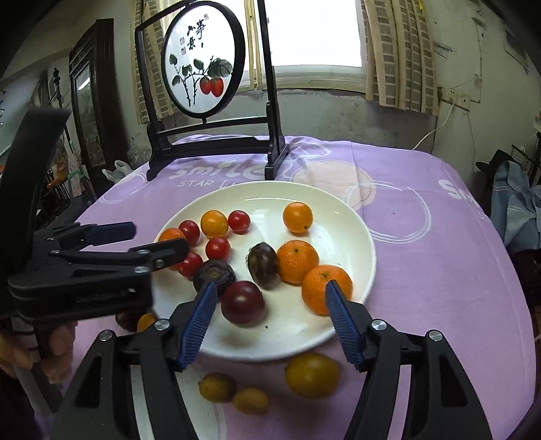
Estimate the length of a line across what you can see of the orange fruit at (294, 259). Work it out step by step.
True size ≈ 4.2 cm
Edge pixels: (280, 276), (309, 244)
Size in the image = √((309 - 280)² + (276 - 244)²) = 43 px
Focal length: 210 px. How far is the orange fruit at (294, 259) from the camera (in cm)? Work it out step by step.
Distance = focal length · true size / size in the image = 210 · 4.2 / 43 = 20.5 cm
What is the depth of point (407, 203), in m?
0.28
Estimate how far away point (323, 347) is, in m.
0.16
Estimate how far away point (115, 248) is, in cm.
28.1
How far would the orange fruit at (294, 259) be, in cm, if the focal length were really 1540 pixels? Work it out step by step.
Distance = focal length · true size / size in the image = 1540 · 4.2 / 43 = 150.4 cm
